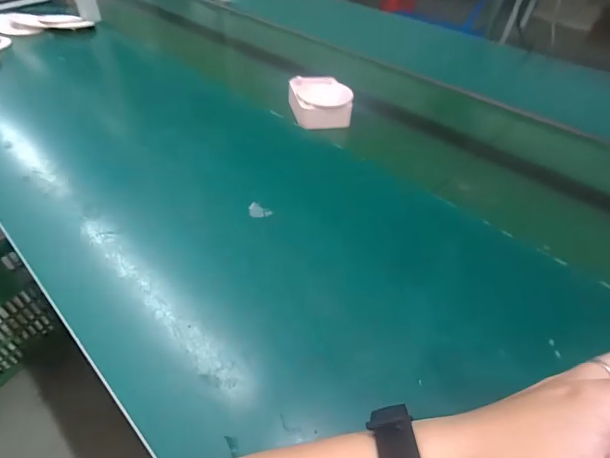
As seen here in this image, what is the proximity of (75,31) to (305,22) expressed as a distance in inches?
38.87

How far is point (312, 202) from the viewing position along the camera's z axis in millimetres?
904

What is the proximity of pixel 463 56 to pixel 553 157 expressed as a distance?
65.4 cm

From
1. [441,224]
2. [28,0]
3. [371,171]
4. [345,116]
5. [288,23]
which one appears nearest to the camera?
[345,116]

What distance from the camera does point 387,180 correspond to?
813 millimetres

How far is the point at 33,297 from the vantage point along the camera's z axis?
0.999 metres

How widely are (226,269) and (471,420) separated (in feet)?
2.755

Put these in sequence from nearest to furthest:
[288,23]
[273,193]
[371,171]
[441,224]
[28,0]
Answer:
[441,224], [371,171], [273,193], [28,0], [288,23]

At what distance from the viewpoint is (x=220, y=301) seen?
974mm

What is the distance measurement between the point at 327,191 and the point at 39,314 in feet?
2.964

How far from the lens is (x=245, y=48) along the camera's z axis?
4.144ft

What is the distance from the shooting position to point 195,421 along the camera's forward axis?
3.234 feet

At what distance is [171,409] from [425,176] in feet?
3.149

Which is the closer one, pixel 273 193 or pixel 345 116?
pixel 345 116

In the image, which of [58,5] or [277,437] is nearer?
[277,437]

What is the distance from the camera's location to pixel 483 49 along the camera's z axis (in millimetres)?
1227

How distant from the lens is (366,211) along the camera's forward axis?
33.07 inches

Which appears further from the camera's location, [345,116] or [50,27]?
[50,27]

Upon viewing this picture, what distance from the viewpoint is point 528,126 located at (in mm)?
869

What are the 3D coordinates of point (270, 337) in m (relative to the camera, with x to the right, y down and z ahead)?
(-0.091, 0.283, 0.923)

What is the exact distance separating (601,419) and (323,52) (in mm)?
1299

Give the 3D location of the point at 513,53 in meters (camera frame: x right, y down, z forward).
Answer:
(0.685, -0.576, 1.161)

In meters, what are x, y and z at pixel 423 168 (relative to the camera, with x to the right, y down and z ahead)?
(0.249, -0.128, 0.744)
